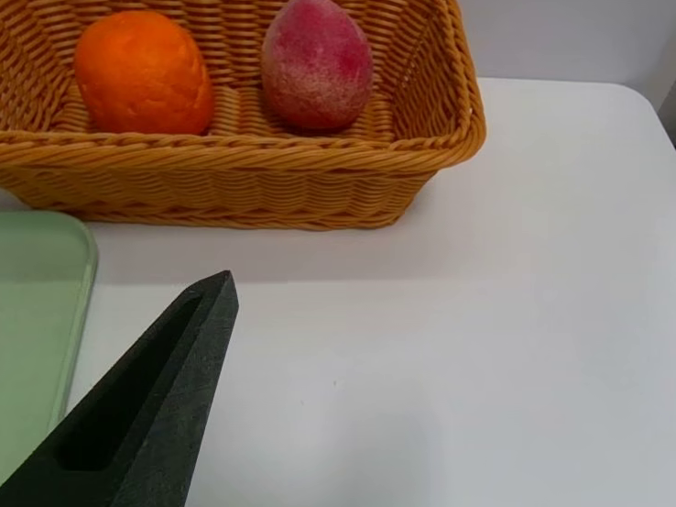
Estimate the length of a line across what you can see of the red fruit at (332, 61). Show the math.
Actual size ≈ 6.8 cm
Edges: (262, 61), (372, 61)
Size in the image = 372 - 262 = 110 px
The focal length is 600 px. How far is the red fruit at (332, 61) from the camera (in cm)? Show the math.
Depth = focal length × actual size / size in the image = 600 × 6.8 / 110 = 37.1 cm
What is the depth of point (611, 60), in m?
0.50
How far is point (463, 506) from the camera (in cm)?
28.6
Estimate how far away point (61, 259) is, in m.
0.34
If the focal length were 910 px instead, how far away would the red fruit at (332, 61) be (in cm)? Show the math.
Depth = focal length × actual size / size in the image = 910 × 6.8 / 110 = 56.3 cm
